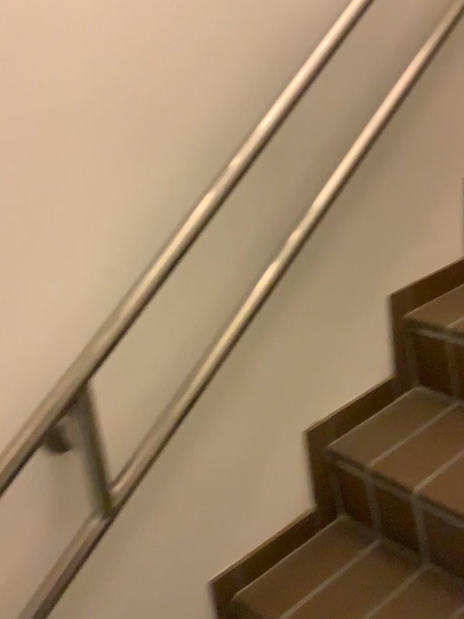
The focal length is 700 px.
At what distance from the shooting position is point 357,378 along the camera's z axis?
148 cm

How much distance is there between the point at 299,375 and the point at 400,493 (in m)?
0.28

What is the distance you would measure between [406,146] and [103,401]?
2.69ft

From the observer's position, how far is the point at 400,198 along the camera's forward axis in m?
1.45

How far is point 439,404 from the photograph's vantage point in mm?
1483

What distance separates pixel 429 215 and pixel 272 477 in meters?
0.66

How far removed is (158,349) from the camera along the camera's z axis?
1108 mm

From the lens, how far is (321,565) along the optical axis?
1361 millimetres

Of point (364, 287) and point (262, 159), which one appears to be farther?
point (364, 287)

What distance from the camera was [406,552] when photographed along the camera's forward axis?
1.32 meters

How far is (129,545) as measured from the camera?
1.16 metres

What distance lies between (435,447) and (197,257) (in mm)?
610

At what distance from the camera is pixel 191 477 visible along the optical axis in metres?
1.21

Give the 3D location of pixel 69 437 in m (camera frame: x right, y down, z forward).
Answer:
(-0.23, 0.19, 1.02)

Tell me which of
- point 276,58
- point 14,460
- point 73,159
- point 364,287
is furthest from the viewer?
point 364,287

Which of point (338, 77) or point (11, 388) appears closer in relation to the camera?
point (11, 388)

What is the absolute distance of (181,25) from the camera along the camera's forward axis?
1008 millimetres

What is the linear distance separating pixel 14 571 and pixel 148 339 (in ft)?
1.27

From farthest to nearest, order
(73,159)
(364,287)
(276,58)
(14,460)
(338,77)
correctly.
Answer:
(364,287), (338,77), (276,58), (73,159), (14,460)

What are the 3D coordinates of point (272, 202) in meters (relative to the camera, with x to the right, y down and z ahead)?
(0.07, -0.18, 1.20)

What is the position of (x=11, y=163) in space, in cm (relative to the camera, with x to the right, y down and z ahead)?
(-28, -19, 89)

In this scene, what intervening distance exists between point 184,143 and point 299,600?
84cm

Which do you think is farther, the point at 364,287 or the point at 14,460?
the point at 364,287
